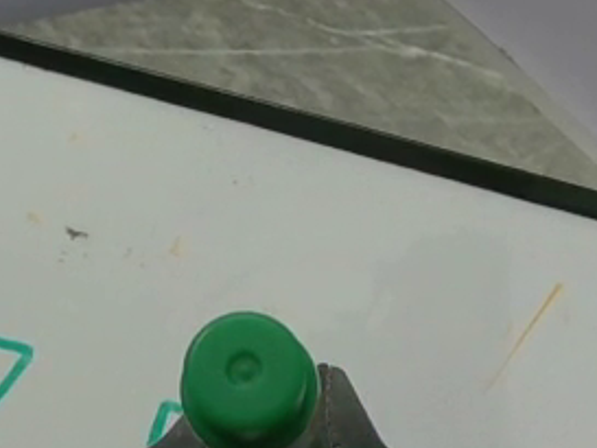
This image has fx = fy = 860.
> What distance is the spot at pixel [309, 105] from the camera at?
561 mm
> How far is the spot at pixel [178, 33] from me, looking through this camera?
615 mm
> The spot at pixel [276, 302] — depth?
192 mm
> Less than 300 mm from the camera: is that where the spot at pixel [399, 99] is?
no
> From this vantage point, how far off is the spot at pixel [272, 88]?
573 mm
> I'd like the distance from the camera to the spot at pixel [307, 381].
94 mm
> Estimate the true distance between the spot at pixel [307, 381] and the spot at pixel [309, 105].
476 mm
